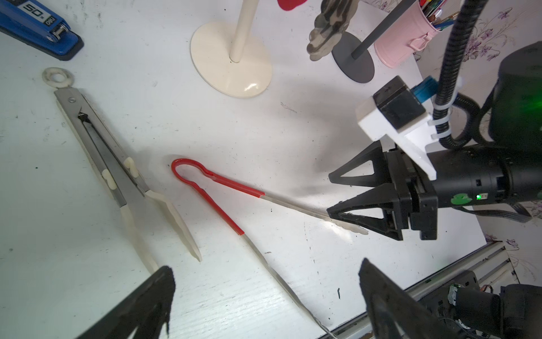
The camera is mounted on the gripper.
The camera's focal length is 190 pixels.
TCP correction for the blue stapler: 9.2 inches left; 4.6 inches up
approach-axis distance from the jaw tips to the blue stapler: 7.1 inches
